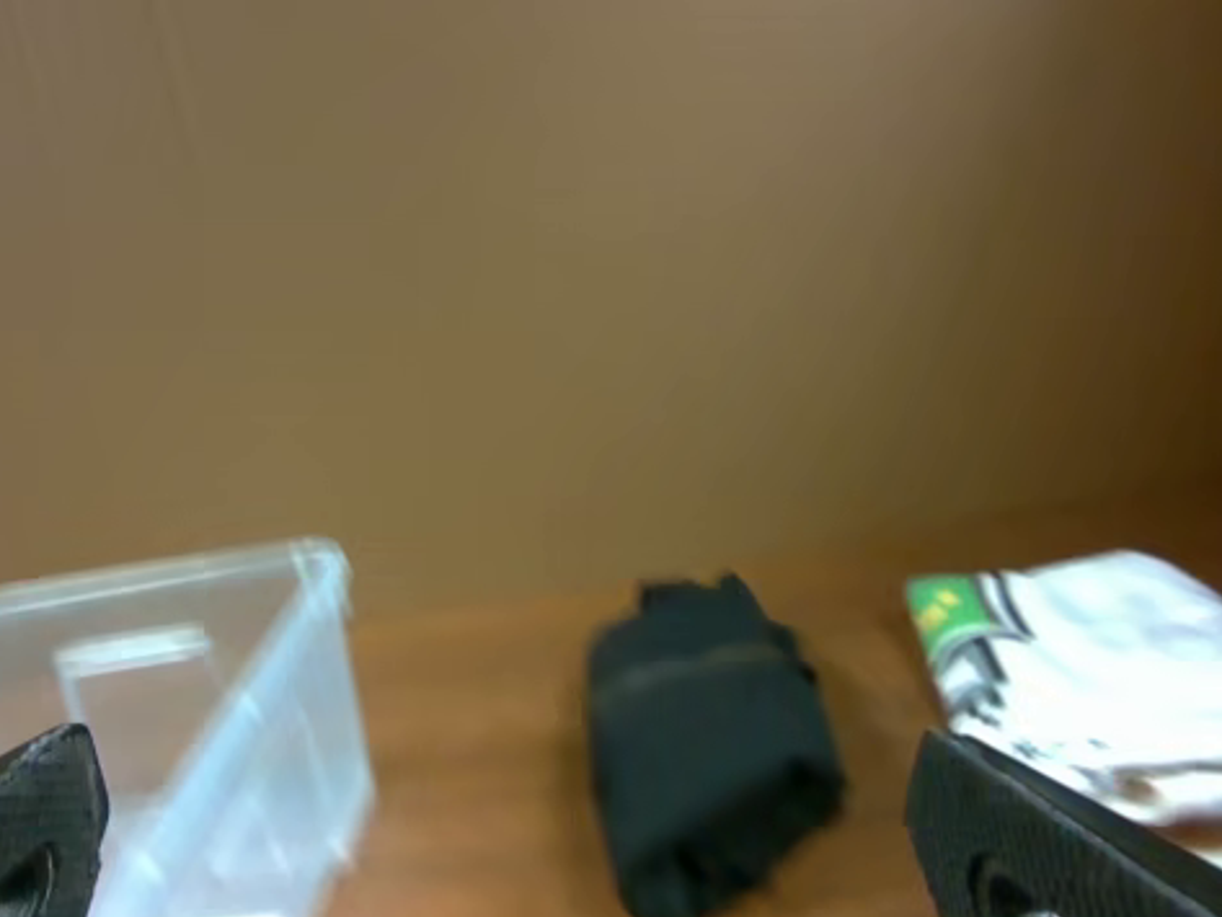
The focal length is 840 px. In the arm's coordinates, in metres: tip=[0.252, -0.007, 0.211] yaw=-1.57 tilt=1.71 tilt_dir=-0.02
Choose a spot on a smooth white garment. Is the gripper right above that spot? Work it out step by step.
Smooth white garment: at (1181, 709)
Going straight down, the gripper lands: below the image
Error right in the image ≈ 0.243 m
Error up in the image ≈ 0.232 m
Image right, in the arm's axes = (cos(yaw), sin(yaw)) = (cos(-1.57), sin(-1.57)) = (0.001, -1.000)
Image up, in the arm's axes = (-sin(yaw), cos(yaw)) = (1.000, 0.001)
Move = error right · image right + error up · image up = 0.243 · (0.001, -1.000) + 0.232 · (1.000, 0.001) = (0.232, -0.243) m
Goal = tip + move = (0.252, -0.007) + (0.232, -0.243) = (0.484, -0.250) m
Length of the move = √(0.232² + (-0.243)²) = 0.336 m
Lined up (within 0.02 m)? 0.336 ≥ 0.02, so no
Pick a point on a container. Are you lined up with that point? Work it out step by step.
Container: at (182, 649)
Going straight down, the gripper lands: below the image
Error right in the image ≈ -0.224 m
Error up in the image ≈ 0.328 m
Image right, in the arm's axes = (cos(yaw), sin(yaw)) = (cos(-1.57), sin(-1.57)) = (0.001, -1.000)
Image up, in the arm's axes = (-sin(yaw), cos(yaw)) = (1.000, 0.001)
Move = error right · image right + error up · image up = -0.224 · (0.001, -1.000) + 0.328 · (1.000, 0.001) = (0.328, 0.224) m
Goal = tip + move = (0.252, -0.007) + (0.328, 0.224) = (0.580, 0.217) m
Length of the move = √(0.328² + 0.224²) = 0.397 m
Lined up (within 0.02 m)? 0.397 ≥ 0.02, so no
